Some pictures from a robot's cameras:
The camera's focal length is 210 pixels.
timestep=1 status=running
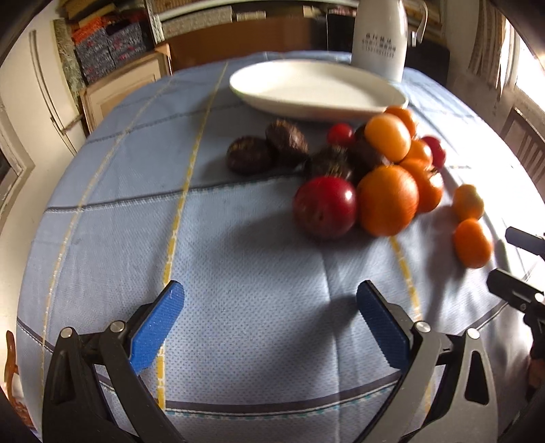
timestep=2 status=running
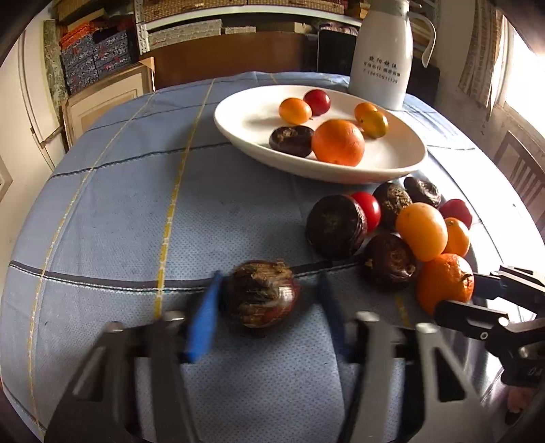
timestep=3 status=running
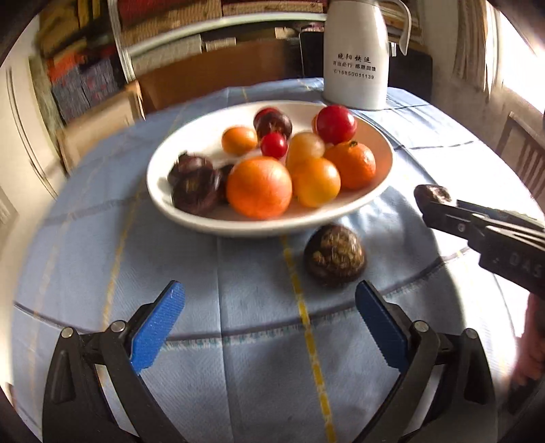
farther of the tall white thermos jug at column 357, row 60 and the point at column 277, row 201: The tall white thermos jug at column 357, row 60.
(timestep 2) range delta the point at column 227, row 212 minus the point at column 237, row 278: 6.0 cm.
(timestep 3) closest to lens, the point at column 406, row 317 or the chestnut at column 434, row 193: The point at column 406, row 317.
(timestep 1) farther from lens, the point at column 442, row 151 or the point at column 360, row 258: The point at column 442, row 151.
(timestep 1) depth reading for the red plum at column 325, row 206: 11.5 cm.
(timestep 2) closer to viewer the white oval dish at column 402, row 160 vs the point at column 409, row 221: The point at column 409, row 221.
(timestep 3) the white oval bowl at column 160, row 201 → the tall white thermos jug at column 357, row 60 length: 39.0 cm.
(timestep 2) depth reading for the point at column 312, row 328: 10.9 cm.
